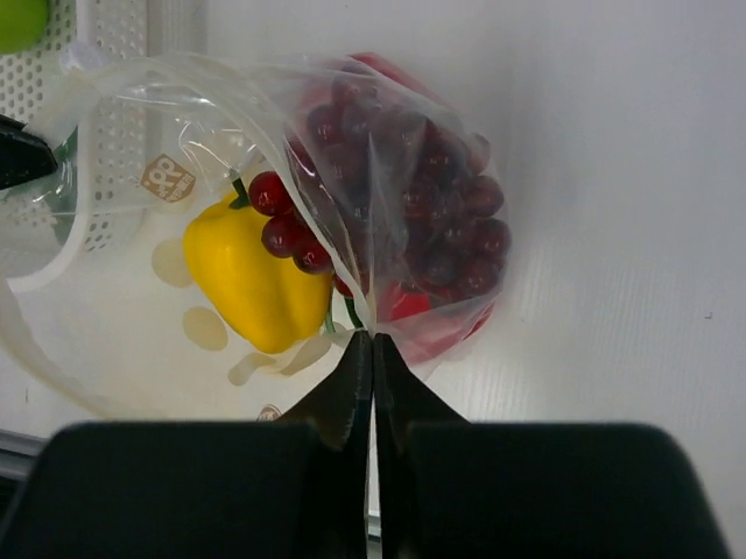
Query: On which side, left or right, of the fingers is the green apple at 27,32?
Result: To line up with the green apple at 27,32, the gripper must shift left.
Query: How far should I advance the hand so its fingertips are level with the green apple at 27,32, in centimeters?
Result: Counting only the direction the gripper points, the green apple at 27,32 is ahead of the jaw tips by 31.0 centimeters.
